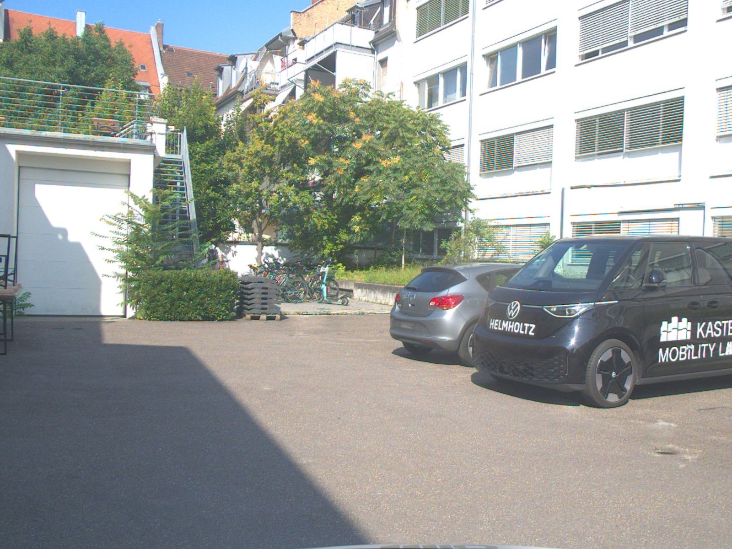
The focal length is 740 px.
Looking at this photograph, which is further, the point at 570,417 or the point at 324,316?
the point at 324,316

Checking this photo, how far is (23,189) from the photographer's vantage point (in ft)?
58.3

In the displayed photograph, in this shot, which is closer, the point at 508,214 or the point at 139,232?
the point at 139,232

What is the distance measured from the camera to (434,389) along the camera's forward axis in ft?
27.9

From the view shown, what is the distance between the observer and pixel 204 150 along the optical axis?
2932 centimetres

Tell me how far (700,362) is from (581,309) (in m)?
1.91

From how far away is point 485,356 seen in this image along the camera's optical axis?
8737 millimetres

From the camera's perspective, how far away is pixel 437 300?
10876 mm

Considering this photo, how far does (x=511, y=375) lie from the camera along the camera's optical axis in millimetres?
8586

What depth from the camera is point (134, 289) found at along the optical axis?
17600mm

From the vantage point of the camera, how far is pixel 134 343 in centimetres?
1210

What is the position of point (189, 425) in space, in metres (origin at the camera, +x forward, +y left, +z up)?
(6.43, 1.51, -1.24)

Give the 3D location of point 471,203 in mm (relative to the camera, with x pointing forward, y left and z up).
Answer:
(28088, -4055, 2576)

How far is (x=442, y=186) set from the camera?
2464 centimetres

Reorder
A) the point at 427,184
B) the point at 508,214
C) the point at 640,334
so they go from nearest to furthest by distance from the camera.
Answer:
the point at 640,334 → the point at 427,184 → the point at 508,214

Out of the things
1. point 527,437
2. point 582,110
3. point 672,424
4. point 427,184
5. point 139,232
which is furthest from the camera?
point 427,184

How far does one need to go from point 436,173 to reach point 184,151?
920 centimetres

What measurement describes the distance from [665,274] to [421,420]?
4.02 metres

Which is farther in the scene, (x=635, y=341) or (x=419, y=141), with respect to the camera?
(x=419, y=141)

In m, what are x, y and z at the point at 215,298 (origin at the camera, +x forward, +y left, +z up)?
(16.62, 3.35, -0.52)

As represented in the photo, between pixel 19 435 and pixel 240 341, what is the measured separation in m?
6.96

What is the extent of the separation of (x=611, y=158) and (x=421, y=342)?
13230 mm

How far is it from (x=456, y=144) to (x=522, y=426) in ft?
76.2
